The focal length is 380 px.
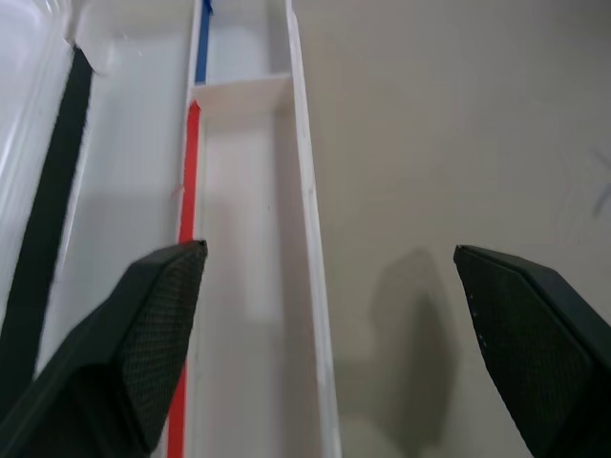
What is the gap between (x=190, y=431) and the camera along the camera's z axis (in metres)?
0.098

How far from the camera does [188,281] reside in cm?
8.6

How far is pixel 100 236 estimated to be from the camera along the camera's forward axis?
12.3 centimetres

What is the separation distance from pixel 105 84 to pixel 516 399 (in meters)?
0.172

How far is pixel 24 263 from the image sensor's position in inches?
4.54

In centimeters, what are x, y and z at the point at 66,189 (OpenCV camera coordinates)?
(-8.4, -1.4, 13.1)

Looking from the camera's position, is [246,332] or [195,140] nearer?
[246,332]

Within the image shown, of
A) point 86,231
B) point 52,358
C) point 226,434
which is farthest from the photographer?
point 86,231

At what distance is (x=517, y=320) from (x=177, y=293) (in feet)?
0.227

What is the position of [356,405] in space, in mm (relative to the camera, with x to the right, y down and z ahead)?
(13, 45, 96)

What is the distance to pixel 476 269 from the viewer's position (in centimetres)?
9.0

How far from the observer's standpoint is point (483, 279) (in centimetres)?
8.7

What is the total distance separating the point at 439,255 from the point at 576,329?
0.050 metres

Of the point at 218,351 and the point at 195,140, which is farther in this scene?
the point at 195,140

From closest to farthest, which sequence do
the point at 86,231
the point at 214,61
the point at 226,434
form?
the point at 226,434
the point at 86,231
the point at 214,61

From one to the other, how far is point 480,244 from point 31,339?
5.26 inches

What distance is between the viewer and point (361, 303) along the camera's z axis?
0.349 ft

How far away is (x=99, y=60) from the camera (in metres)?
0.155

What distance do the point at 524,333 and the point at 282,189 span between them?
0.264 feet

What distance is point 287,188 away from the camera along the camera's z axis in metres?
0.125

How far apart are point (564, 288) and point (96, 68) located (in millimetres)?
176

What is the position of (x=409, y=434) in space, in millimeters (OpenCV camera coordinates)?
(26, 51, 92)

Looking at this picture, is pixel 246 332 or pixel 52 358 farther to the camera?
pixel 246 332
